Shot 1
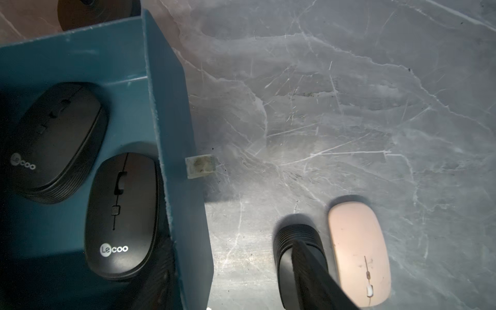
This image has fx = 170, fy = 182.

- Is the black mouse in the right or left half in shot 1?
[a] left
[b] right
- a
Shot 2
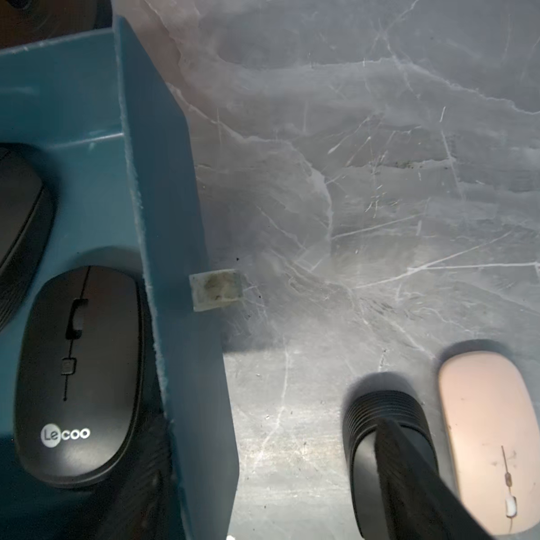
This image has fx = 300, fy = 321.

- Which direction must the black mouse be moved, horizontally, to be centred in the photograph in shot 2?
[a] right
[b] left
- a
